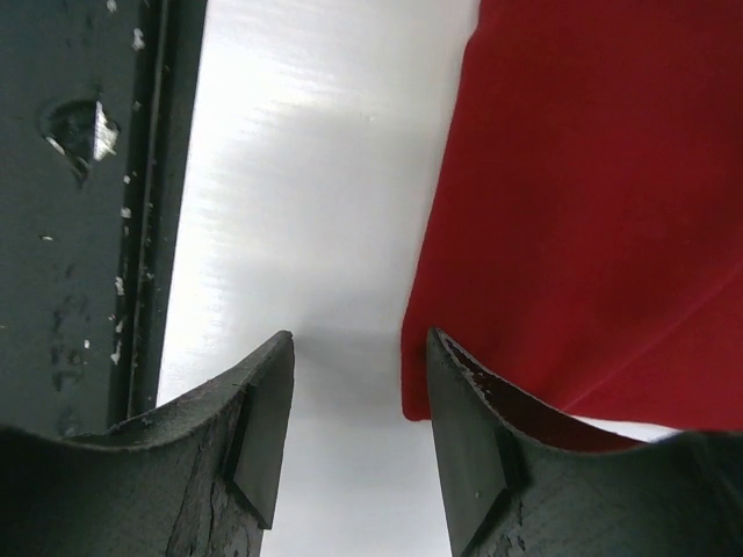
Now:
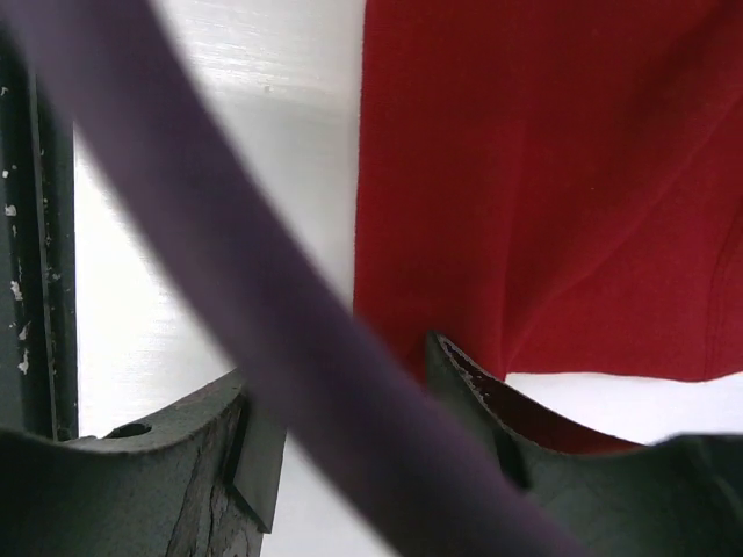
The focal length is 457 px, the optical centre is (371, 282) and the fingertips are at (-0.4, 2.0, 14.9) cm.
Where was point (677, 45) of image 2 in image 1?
out of view
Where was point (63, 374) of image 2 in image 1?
[142, 368]
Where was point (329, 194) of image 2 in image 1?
[399, 222]
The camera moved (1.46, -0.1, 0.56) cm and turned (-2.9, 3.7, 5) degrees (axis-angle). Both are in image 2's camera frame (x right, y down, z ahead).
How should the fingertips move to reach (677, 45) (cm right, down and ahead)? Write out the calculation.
Match in image 1: out of view, so can't triangulate
Depth ≈ 14.8 cm
Right of the camera ≈ 10.1 cm
Down from the camera ≈ -7.8 cm
Offset = (right, down, depth) - fingertips = (10.1, -7.8, 14.8) - (-0.4, 2.0, 14.9) = (10.5, -9.8, -0.1) cm
If I closed now, would that point be between the fingertips? no
